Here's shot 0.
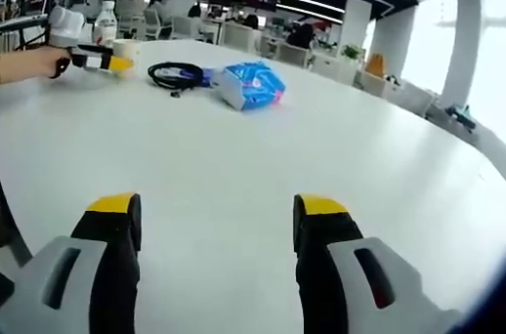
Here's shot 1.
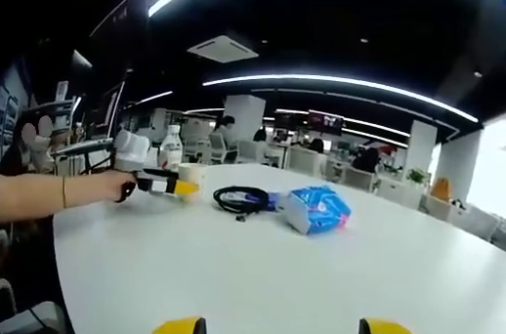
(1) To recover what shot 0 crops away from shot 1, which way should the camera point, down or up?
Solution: up
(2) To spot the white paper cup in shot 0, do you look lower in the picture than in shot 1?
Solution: no
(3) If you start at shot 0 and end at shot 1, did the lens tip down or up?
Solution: up
